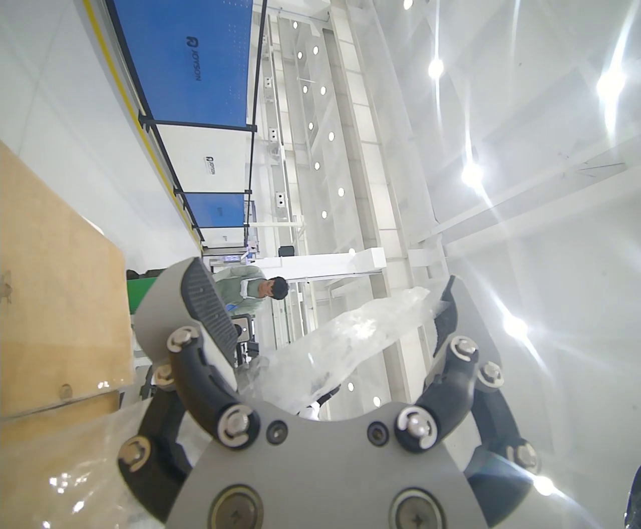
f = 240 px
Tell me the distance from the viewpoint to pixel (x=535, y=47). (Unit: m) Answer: Roughly 2.711 m.
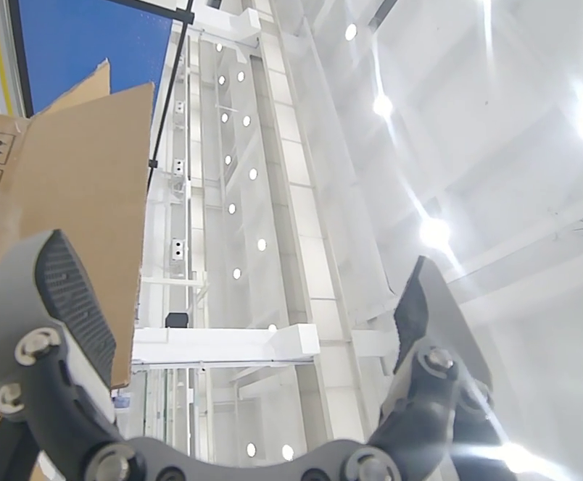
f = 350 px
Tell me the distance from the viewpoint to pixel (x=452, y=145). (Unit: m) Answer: Roughly 4.334 m.
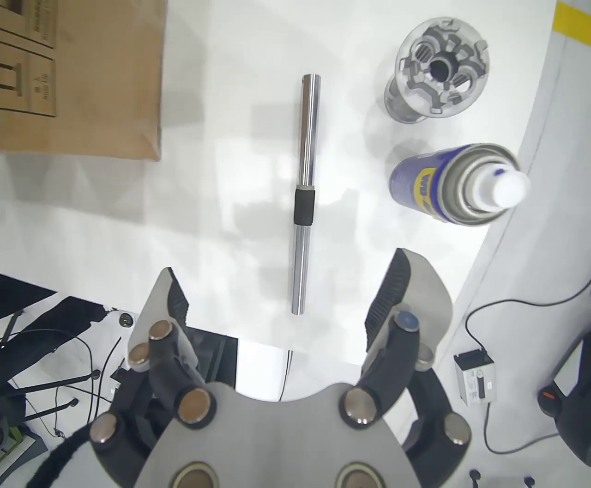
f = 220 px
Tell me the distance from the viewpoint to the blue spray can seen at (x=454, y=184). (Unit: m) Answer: Roughly 0.111 m.
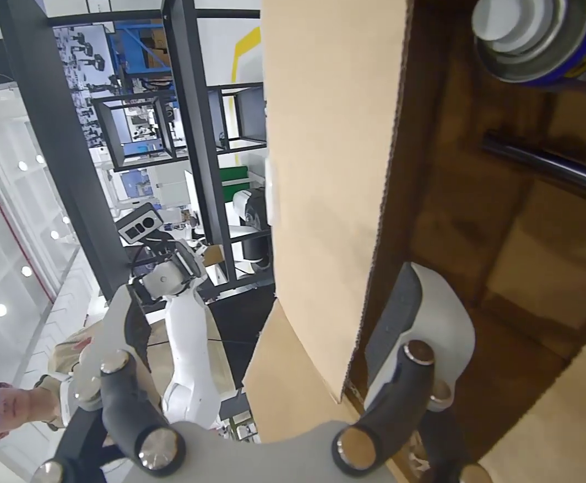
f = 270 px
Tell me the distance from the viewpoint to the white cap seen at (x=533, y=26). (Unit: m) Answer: Roughly 0.086 m.
